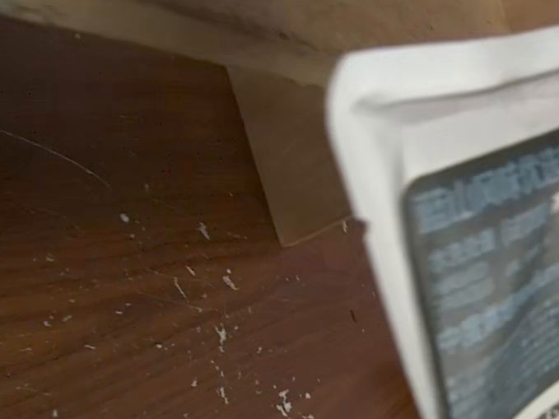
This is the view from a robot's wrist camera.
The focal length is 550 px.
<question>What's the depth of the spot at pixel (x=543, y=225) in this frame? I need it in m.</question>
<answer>roughly 0.088 meters</answer>
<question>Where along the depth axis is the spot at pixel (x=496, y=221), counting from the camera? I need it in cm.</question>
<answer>roughly 8.2 centimeters</answer>
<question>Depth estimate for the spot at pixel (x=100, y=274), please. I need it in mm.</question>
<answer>roughly 328 millimeters</answer>
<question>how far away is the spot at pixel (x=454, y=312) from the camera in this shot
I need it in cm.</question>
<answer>roughly 8.0 centimeters</answer>
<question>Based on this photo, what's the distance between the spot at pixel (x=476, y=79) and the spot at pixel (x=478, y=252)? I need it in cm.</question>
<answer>roughly 2.4 centimeters</answer>
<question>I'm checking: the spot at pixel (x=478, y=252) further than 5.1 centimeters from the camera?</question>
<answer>yep</answer>
